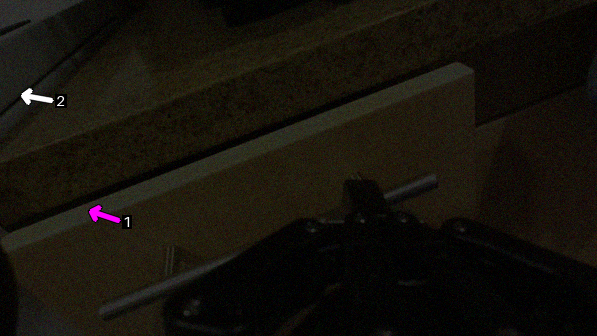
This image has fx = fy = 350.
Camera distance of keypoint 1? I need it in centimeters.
20.7 centimetres.
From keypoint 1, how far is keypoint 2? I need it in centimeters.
16.8 centimetres.
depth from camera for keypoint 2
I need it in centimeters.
30.0 centimetres.
